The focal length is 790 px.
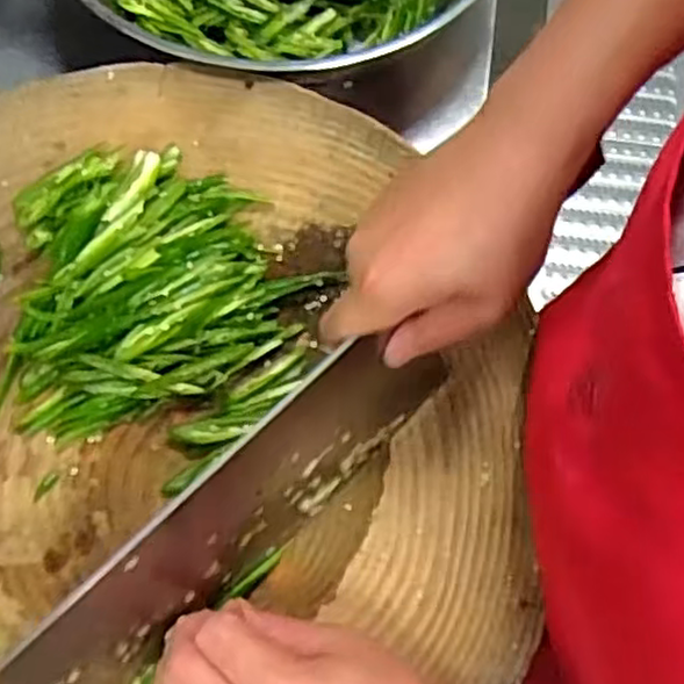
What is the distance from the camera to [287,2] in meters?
0.566

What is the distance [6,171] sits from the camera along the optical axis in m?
0.488

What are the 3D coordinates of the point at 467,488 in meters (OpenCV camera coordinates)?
(0.068, 0.075, 0.428)

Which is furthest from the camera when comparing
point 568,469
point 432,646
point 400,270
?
point 432,646

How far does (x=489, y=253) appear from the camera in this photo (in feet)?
1.032

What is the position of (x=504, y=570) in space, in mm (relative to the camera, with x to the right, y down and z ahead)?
(85, 115, 417)

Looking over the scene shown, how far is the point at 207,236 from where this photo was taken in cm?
44.4

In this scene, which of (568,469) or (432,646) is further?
(432,646)

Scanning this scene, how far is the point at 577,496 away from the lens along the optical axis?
265 mm

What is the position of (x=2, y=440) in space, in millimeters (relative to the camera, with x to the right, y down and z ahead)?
(-176, 49, 446)

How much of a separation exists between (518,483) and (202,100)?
0.980 ft

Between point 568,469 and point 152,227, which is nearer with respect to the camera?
point 568,469

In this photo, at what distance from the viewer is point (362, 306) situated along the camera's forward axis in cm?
32.9

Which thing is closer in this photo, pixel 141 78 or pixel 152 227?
pixel 152 227

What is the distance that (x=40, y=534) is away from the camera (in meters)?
0.432

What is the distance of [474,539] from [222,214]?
22.7 cm

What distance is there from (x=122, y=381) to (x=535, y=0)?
1445mm

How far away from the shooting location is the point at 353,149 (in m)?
0.481

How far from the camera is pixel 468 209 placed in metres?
0.309

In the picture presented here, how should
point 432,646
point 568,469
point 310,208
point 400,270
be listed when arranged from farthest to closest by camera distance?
point 310,208 > point 432,646 > point 400,270 > point 568,469

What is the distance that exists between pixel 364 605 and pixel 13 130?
0.345 metres

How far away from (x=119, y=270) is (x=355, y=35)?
0.295 m

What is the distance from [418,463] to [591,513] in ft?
0.612
